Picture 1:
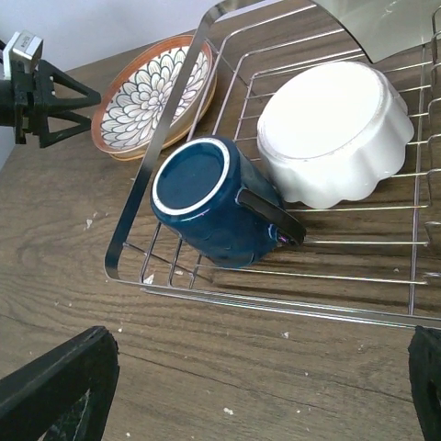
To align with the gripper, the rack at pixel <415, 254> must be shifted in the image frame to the left.
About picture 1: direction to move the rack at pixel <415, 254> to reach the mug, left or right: left
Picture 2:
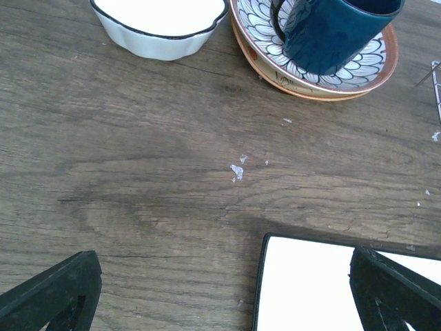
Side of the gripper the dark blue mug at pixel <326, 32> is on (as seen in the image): right
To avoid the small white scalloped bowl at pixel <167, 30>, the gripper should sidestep right.
